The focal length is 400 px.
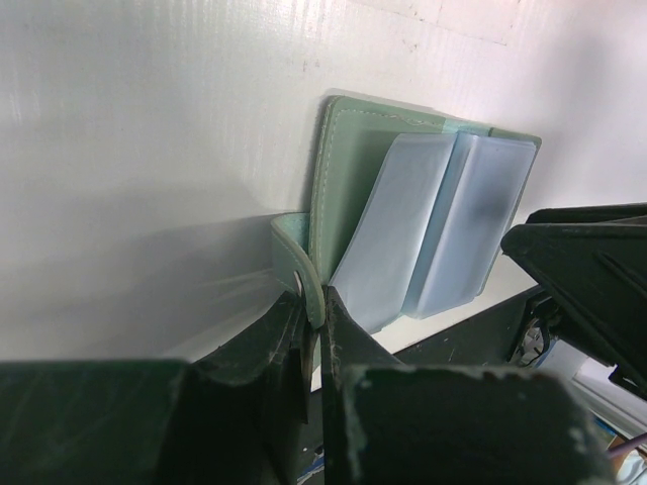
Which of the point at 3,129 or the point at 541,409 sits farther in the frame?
the point at 3,129

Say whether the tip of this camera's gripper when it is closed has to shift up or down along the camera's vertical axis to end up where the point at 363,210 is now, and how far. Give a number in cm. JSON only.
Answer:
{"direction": "up", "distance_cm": 3.0}

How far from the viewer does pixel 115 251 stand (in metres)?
0.107

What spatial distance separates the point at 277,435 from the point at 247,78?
0.090 m

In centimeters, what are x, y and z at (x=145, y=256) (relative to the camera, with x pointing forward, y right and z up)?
(11.3, -5.2, -0.3)

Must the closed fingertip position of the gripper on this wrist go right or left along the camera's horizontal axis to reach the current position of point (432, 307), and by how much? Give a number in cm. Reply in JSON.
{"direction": "right", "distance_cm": 6.0}

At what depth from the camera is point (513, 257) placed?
17.2cm

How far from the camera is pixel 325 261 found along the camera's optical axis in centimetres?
14.9

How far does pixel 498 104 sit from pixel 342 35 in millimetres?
102

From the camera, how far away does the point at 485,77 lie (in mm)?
172

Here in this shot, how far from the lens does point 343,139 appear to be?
5.26 inches

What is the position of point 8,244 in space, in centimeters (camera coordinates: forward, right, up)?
(9.1, -7.4, 0.1)

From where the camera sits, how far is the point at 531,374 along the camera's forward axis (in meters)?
0.034

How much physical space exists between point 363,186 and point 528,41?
0.112 meters

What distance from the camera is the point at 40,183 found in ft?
0.295

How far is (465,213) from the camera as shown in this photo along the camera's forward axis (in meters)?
0.189

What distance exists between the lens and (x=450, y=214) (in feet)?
0.591

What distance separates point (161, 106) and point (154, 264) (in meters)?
0.045

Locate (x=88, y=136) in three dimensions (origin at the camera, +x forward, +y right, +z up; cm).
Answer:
(9.2, -5.6, 2.6)

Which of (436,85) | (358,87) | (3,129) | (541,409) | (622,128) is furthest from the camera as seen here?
(622,128)

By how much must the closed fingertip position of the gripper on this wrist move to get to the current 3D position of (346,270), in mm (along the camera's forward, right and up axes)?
(3, 12, 7)

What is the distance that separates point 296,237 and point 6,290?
0.082 m

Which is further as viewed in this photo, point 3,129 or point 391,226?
point 391,226

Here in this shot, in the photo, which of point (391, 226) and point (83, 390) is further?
point (391, 226)

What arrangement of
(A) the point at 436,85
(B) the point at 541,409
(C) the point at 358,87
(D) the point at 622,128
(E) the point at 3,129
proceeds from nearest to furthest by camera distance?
(B) the point at 541,409, (E) the point at 3,129, (C) the point at 358,87, (A) the point at 436,85, (D) the point at 622,128

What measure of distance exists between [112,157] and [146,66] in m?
0.023

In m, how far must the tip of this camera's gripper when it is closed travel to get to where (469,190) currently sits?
0.088
